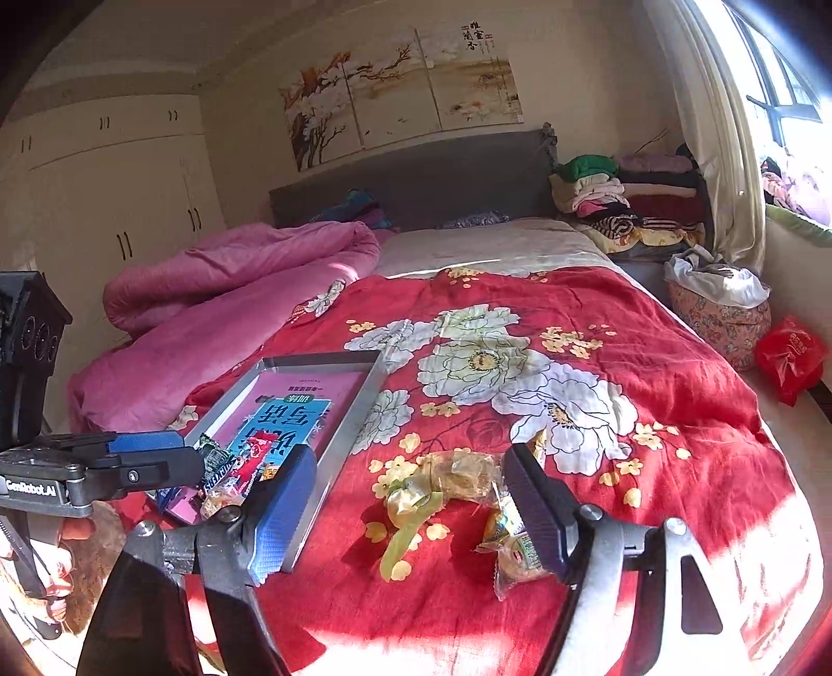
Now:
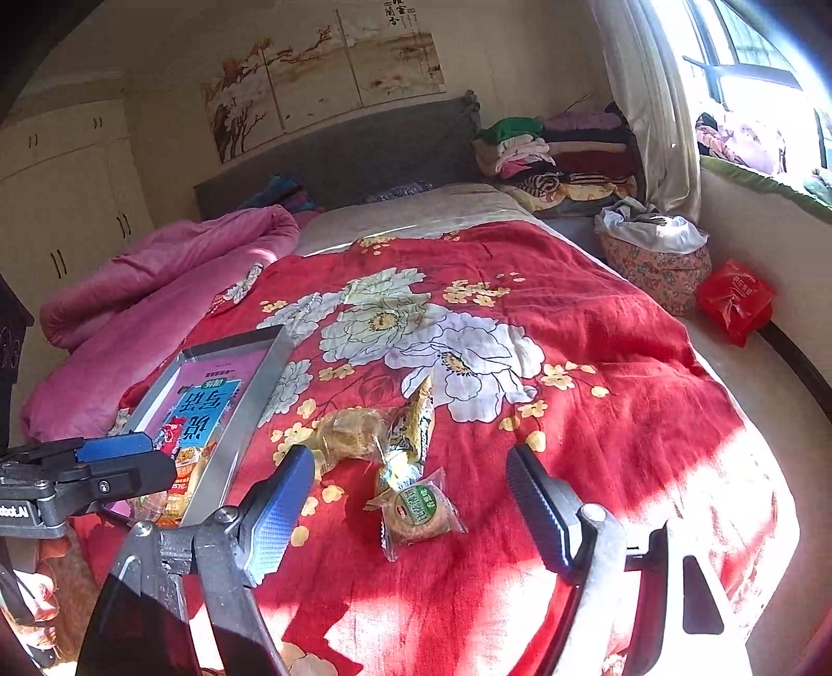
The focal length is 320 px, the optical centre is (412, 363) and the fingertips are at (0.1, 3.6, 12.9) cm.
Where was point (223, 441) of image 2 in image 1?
[320, 465]
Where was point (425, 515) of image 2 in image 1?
[538, 560]
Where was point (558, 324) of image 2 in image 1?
[652, 386]
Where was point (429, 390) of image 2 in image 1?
[545, 442]
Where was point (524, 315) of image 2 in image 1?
[621, 373]
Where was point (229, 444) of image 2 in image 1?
[323, 468]
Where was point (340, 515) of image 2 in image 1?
[446, 553]
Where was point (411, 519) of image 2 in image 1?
[526, 564]
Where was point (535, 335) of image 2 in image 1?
[631, 394]
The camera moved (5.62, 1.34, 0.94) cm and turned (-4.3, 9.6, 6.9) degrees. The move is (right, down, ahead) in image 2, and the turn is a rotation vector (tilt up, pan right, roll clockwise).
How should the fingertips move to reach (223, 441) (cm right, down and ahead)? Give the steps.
Same point in image 1: (320, 465)
Lens distortion: too large to triangulate
Estimated depth: about 24.7 cm
Right of the camera: about -17.1 cm
Down from the camera: about 7.0 cm
From the fingertips = (right, down, depth) - fingertips = (-17.1, 7.0, 24.7) - (0.1, 3.6, 12.9) = (-17.2, 3.4, 11.8) cm
Is that point where the fingertips would close? no
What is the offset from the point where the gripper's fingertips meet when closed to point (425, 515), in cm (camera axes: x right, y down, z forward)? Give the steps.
Same point in image 1: (538, 560)
Lens distortion: too large to triangulate
Estimated depth: about 17.1 cm
Right of the camera: about 0.7 cm
Down from the camera: about 8.8 cm
From the fingertips = (right, down, depth) - fingertips = (0.7, 8.8, 17.1) - (0.1, 3.6, 12.9) = (0.6, 5.2, 4.2) cm
Is that point where the fingertips would close? no
